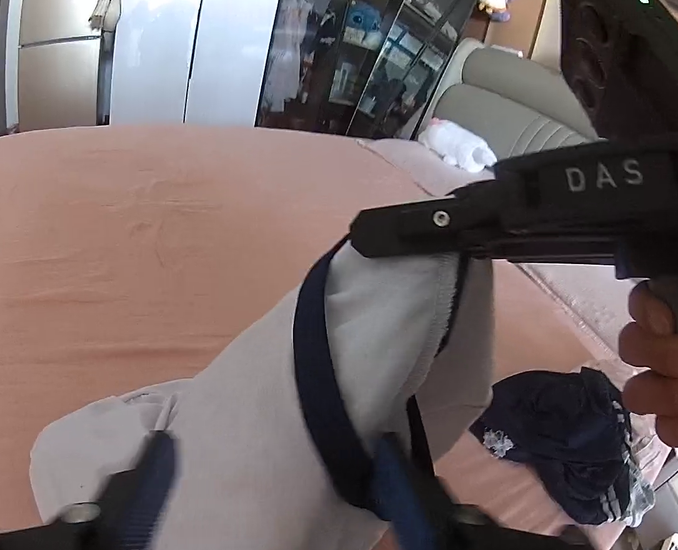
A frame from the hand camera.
How far away does the dark garment at 560,446 sit from the point where this was shot? Tell me briefly.
=> It's about 36.0 centimetres away.
Who is nearer to the camera, point 105,283 or point 443,30? Tell me briefly.
=> Point 105,283, I think.
Give the depth of the bed at 29,284 relative to the camera. Tell me briefly.
=> The depth is 35.6 centimetres.
Please report the distance between the lens and point 464,49. Tell me briefly.
=> Point 464,49 sits about 145.6 centimetres away.
What distance separates point 65,205 from the camera? Tell me briefly.
=> Estimated at 53.3 centimetres.
Quick sanity check: point 365,261 more than 26 centimetres out from the camera?
=> No
If I drew a straight line from the dark garment at 560,446 to the bed at 29,284, how long would it be? Tell me briefly.
=> About 66.7 centimetres apart.
Which is more close to camera, point 373,143 or point 402,66? Tell me briefly.
=> Point 373,143 is closer to the camera.
